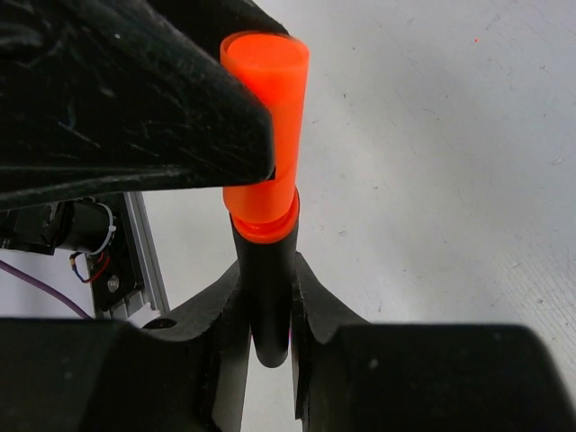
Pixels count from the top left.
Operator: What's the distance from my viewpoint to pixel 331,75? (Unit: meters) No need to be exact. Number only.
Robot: 0.33
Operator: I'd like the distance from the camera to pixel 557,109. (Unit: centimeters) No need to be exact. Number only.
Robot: 23
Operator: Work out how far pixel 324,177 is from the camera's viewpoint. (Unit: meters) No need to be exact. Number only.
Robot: 0.31
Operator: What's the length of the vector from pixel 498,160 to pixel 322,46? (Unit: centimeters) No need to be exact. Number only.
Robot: 20
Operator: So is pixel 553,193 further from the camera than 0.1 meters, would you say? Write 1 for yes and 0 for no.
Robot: 1
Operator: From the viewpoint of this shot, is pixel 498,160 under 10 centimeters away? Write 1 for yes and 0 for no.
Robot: 0
